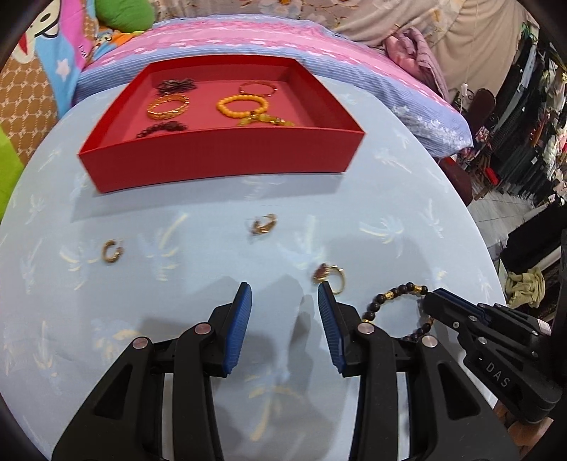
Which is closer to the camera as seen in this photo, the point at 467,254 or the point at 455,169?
the point at 467,254

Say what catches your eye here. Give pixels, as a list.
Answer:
- gold chain bracelet (167, 106)
- orange bead bracelet (242, 105)

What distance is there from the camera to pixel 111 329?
99 mm

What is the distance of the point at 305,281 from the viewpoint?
14.6cm

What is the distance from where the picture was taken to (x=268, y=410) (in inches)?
3.81

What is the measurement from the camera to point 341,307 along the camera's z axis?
0.09 m

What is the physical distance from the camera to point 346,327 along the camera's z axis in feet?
0.26

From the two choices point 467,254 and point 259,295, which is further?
point 467,254

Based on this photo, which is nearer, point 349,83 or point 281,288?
point 281,288

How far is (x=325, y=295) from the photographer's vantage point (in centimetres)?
10.6

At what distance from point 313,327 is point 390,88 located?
591 millimetres

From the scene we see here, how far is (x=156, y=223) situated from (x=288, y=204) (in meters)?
0.11

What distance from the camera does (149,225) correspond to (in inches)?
5.63

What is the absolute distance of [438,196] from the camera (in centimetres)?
23.2

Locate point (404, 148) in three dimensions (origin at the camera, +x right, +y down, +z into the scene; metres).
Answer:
(0.181, -0.123, 0.274)

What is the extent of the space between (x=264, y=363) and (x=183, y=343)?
65mm

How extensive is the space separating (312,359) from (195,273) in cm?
9.4

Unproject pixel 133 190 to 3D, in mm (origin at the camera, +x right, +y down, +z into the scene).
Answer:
(-130, -35, 155)
